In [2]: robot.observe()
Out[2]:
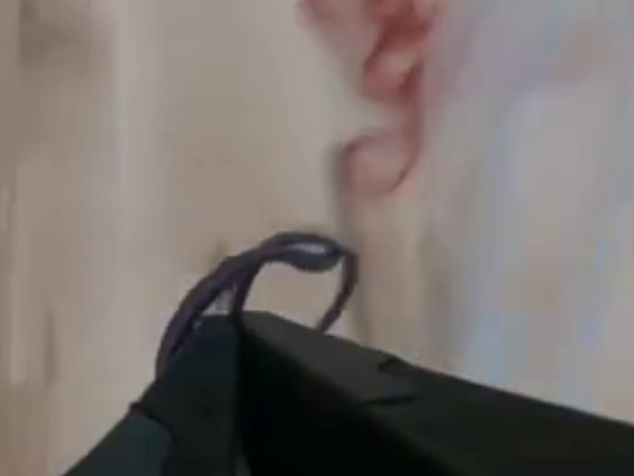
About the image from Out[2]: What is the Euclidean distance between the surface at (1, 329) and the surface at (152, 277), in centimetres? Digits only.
6.2
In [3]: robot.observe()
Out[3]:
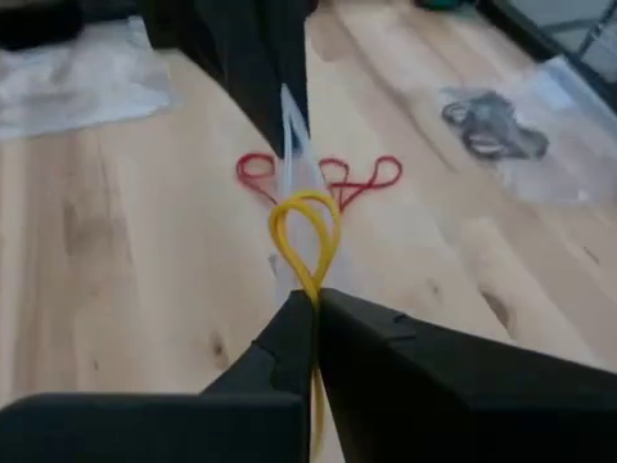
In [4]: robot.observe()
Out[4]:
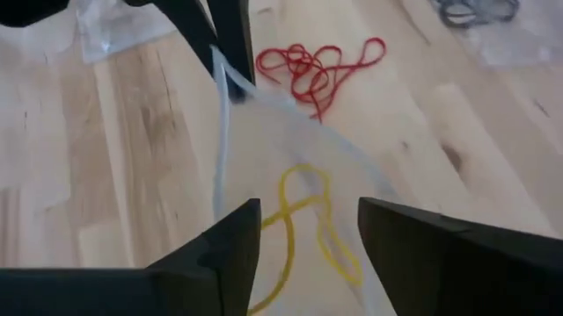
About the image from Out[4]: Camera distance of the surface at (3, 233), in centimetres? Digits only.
28.4
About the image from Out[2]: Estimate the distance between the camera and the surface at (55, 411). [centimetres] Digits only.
26.0
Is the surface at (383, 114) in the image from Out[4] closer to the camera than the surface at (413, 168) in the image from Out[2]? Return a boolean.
true
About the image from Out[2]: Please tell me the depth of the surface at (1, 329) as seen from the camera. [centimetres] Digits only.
26.5
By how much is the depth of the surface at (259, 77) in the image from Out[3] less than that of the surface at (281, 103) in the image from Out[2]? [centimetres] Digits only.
19.9
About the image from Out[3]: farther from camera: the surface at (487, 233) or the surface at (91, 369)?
surface at (487, 233)
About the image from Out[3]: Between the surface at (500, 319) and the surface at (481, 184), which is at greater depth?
surface at (481, 184)
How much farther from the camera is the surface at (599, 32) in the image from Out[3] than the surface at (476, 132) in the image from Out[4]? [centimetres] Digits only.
101.9
